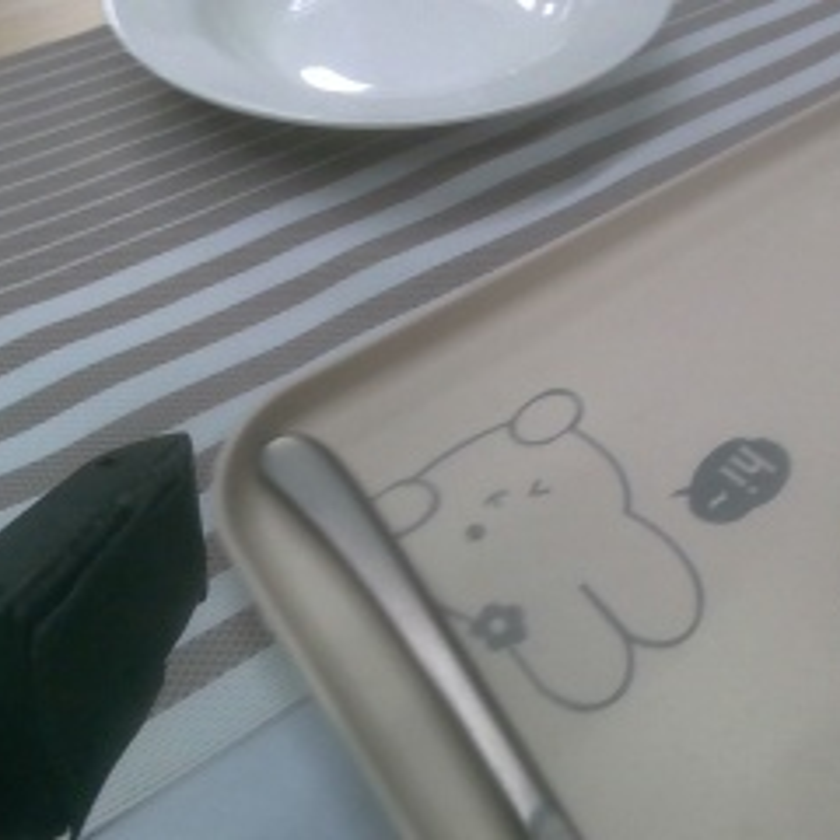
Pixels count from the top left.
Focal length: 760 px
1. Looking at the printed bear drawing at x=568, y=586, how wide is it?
The span of the printed bear drawing at x=568, y=586 from edge to edge is 5.3 centimeters.
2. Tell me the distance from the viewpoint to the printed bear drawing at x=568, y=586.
From the viewpoint of this photo, the printed bear drawing at x=568, y=586 is 17.6 centimeters away.
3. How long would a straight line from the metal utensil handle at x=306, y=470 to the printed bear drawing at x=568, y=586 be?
The straight-line distance between the metal utensil handle at x=306, y=470 and the printed bear drawing at x=568, y=586 is 7.1 centimeters.
